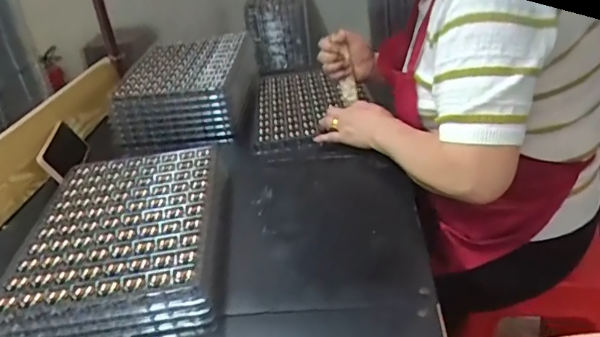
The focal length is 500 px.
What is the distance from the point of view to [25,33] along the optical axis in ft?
3.72

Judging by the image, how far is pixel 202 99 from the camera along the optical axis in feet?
3.23

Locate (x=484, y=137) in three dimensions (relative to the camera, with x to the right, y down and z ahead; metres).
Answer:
(0.223, -0.037, 0.607)

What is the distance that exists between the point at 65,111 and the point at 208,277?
61.0 cm

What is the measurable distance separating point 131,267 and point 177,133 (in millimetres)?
466

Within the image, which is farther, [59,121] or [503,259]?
[59,121]

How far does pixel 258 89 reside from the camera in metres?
1.19

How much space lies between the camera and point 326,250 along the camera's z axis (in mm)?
646

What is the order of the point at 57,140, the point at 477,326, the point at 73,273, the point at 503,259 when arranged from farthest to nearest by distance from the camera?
the point at 57,140, the point at 477,326, the point at 503,259, the point at 73,273

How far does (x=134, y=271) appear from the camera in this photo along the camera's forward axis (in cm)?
57.3

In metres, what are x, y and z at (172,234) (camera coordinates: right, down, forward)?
(-0.158, 0.082, 0.623)

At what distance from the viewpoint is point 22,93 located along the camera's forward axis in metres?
1.09

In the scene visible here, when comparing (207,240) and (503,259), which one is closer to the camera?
(207,240)

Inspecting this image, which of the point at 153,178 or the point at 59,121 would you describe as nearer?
the point at 153,178

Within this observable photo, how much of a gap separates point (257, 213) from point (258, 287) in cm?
15.2

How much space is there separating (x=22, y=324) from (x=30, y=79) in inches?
29.80

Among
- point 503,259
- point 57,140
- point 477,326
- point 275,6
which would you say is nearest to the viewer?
point 503,259

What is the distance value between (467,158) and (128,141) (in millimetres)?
675

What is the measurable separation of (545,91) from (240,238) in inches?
17.55

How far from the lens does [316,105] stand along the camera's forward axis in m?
1.09

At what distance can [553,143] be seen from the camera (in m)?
0.68

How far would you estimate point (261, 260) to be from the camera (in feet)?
2.15

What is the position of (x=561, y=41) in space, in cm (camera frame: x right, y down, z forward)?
(29.6, -14.4, 57.1)
